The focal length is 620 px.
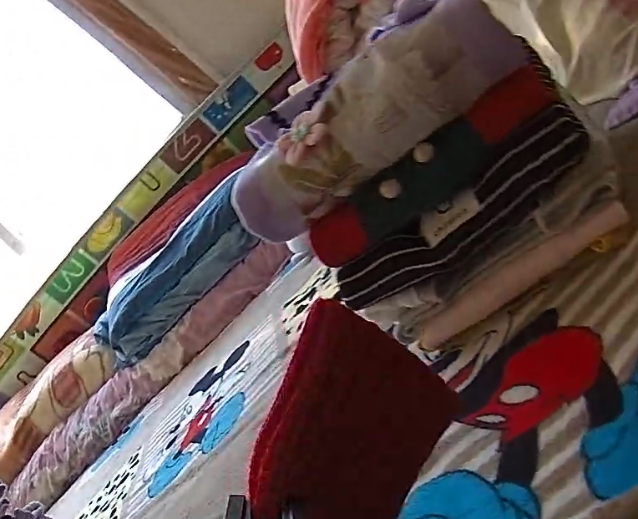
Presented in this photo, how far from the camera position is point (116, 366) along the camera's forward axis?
1383mm

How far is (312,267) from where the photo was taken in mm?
1021

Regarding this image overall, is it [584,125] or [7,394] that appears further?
[7,394]

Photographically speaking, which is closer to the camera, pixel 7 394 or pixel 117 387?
pixel 117 387

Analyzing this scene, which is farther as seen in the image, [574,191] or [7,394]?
[7,394]

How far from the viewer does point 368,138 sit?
13.87 inches

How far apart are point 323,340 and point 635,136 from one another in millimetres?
404

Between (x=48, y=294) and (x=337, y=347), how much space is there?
177.3cm

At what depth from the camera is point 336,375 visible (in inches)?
5.21

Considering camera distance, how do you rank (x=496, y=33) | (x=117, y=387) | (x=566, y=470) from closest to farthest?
(x=566, y=470)
(x=496, y=33)
(x=117, y=387)

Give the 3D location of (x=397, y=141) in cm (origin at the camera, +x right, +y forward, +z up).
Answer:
(4.5, 35.2, 6.8)

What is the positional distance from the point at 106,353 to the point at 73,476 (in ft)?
1.00

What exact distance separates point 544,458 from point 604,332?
0.08 meters

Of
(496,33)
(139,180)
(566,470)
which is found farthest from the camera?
(139,180)

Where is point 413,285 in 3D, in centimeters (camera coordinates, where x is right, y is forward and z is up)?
(6.3, 41.2, -1.6)

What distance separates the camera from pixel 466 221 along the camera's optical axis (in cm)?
37.2

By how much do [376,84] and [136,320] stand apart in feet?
3.62

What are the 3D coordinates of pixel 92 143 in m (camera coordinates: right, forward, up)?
(-0.688, 1.820, 0.377)

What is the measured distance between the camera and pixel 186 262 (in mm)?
1332

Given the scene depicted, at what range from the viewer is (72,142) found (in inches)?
71.35

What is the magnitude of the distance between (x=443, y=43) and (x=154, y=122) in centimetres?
164.8

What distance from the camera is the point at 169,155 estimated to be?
1.71 m

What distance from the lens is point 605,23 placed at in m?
0.49
